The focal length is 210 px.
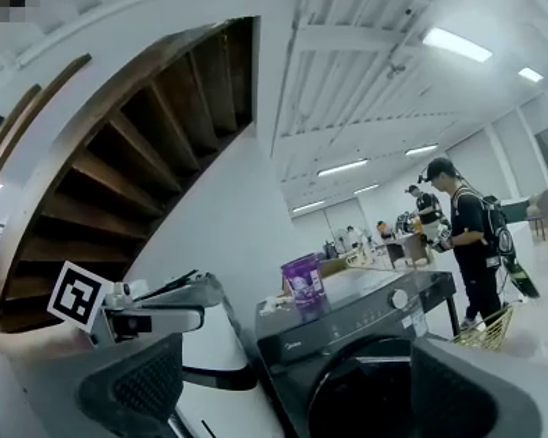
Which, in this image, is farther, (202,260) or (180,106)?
(202,260)

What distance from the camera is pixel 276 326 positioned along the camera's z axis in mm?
637

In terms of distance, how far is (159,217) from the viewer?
1899mm

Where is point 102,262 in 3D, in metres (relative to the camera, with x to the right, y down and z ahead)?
(-1.342, 0.302, 1.387)

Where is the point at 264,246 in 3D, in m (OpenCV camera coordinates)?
(-0.091, 0.272, 2.055)

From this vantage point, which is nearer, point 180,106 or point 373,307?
point 373,307

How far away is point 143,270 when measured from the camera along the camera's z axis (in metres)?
1.808

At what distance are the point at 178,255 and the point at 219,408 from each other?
1509 millimetres

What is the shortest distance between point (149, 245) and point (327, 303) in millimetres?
1808

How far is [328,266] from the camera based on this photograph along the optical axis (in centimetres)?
157.0

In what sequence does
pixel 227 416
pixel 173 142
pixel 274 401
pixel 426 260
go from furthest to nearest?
1. pixel 426 260
2. pixel 173 142
3. pixel 274 401
4. pixel 227 416

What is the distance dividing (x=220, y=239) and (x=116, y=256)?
94.7cm

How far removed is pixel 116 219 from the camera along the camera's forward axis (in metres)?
1.410

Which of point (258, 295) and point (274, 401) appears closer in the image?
point (274, 401)

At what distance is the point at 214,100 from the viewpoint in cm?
159.4

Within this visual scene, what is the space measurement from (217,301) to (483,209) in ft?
5.568

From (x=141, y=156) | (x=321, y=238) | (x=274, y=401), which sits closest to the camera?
(x=274, y=401)

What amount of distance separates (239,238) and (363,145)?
323.8 cm

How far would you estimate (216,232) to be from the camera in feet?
6.504

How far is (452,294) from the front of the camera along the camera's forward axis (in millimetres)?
1017

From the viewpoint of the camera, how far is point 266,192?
216.4cm

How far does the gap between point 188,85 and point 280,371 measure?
1.559m

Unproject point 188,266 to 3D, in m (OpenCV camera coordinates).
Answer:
(-0.806, 0.430, 1.882)
